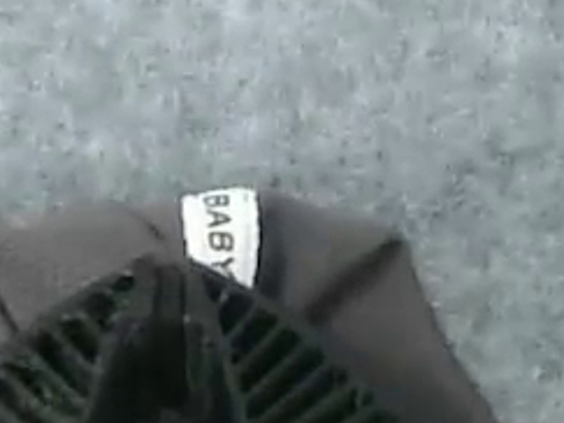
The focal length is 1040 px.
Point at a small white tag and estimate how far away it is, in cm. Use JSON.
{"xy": [219, 221], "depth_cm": 14.2}
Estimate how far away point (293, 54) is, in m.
0.16
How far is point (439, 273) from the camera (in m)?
0.15
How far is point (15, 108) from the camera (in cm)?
15.6
